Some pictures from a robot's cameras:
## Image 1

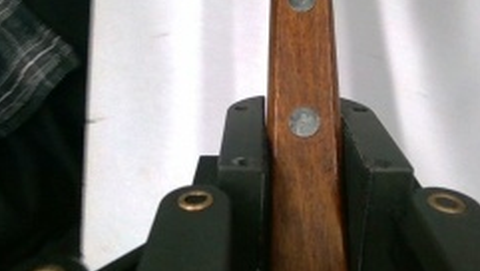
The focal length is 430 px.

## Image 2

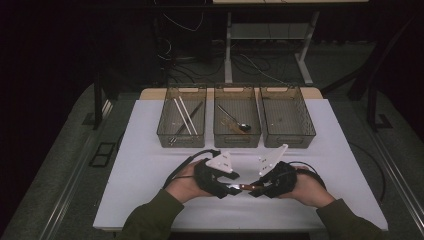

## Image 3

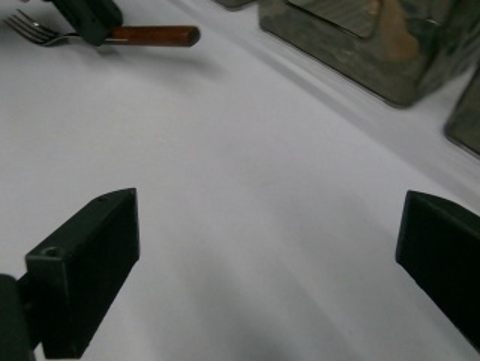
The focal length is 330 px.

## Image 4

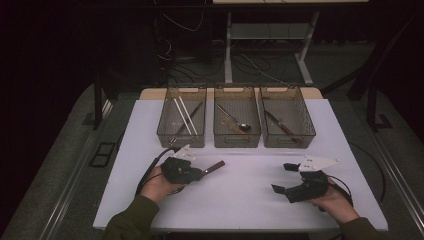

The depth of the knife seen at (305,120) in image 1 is 9 centimeters.
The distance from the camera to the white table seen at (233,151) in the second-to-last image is 19 centimeters.
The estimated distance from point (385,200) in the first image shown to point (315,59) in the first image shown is 3 centimeters.
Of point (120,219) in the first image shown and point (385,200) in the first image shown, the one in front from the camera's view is point (385,200) in the first image shown.
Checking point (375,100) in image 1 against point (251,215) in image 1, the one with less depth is point (251,215) in image 1.
